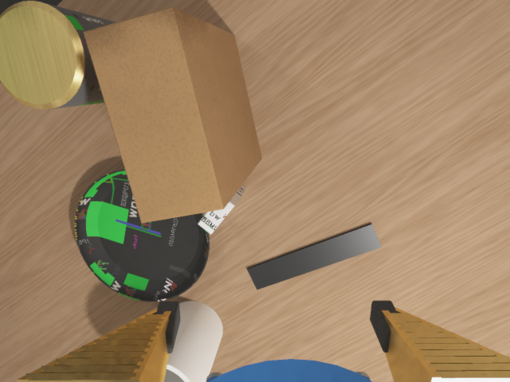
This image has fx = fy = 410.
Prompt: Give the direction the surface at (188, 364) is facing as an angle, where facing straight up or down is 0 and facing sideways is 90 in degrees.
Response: 90

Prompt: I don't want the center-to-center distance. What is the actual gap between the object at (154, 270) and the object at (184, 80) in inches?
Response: 1.0

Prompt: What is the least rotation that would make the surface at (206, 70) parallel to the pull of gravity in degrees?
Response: 0

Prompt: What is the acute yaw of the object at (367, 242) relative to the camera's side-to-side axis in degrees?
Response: 25

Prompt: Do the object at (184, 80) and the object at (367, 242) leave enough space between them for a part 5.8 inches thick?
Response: no

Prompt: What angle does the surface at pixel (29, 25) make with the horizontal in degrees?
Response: 0

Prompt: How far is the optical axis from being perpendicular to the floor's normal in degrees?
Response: 72

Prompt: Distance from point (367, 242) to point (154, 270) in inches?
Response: 8.9

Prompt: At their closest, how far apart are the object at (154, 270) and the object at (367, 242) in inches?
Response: 1.7

